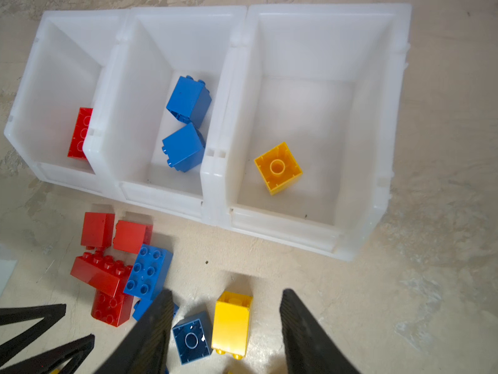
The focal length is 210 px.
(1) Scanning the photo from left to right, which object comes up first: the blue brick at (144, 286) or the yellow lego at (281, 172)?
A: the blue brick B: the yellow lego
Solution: A
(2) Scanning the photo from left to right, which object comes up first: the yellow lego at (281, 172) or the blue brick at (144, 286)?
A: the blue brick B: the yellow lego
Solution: A
